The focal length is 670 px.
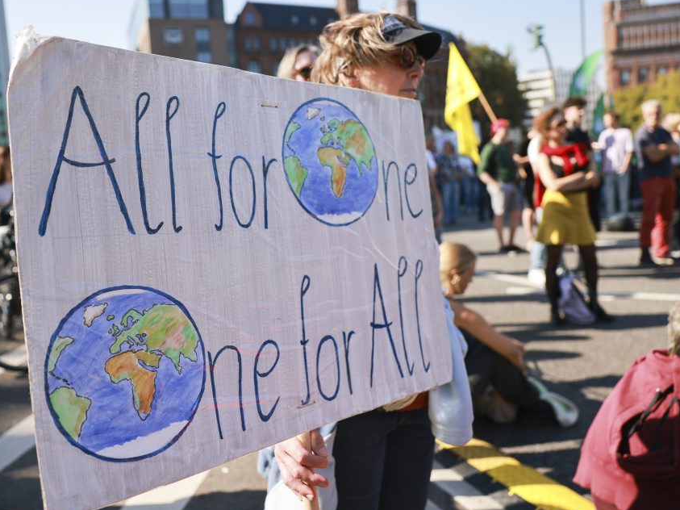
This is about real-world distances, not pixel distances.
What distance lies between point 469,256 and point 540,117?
2595 millimetres

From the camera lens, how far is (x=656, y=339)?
489 centimetres

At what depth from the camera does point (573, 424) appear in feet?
11.5

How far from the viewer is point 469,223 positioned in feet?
51.9

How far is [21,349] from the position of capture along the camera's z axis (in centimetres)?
561

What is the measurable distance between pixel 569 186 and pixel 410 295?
4.10 m

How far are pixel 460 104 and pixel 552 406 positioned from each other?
401cm

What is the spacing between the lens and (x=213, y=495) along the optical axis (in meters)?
3.04

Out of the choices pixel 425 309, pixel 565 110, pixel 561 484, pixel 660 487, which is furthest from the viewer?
pixel 565 110

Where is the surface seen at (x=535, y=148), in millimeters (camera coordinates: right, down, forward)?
(1687, -917, 5730)

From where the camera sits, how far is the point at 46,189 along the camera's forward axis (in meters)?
1.05

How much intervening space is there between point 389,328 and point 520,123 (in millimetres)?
58985

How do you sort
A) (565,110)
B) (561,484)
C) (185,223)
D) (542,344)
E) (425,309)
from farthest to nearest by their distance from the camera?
(565,110) > (542,344) > (561,484) > (425,309) > (185,223)

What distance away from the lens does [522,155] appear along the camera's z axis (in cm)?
915

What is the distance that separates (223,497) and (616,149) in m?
10.1

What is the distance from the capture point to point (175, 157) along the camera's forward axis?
3.96 ft

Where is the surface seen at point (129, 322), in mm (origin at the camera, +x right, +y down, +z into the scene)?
(-359, 115, 1141)

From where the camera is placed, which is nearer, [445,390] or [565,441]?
[445,390]

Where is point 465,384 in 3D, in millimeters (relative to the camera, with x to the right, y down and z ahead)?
(326, 335, 1721)

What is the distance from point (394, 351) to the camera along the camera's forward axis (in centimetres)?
156

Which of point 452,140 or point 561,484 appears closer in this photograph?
point 561,484

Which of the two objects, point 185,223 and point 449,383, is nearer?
point 185,223

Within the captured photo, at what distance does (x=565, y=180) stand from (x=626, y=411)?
11.3ft
